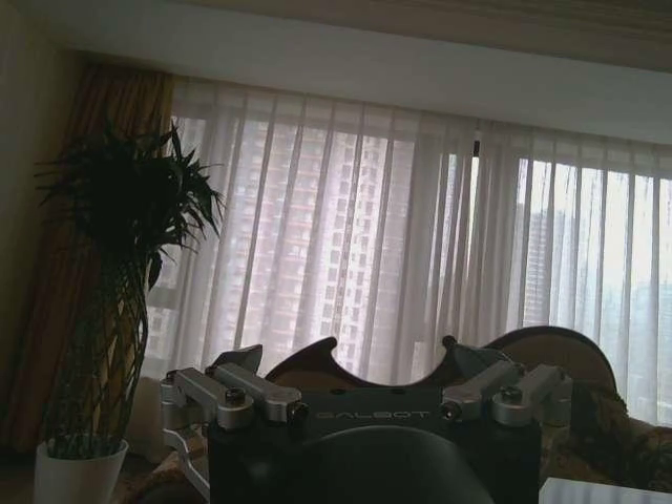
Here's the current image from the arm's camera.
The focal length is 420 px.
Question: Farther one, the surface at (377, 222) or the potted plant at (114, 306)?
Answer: surface at (377, 222)

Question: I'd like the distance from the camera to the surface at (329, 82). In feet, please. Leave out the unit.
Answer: 7.5

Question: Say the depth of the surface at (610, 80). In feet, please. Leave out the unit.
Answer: 6.2

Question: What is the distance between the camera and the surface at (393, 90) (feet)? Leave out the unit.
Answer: 7.4

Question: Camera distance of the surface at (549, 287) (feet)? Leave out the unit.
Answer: 8.3

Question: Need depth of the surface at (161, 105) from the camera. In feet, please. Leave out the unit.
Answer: 8.0

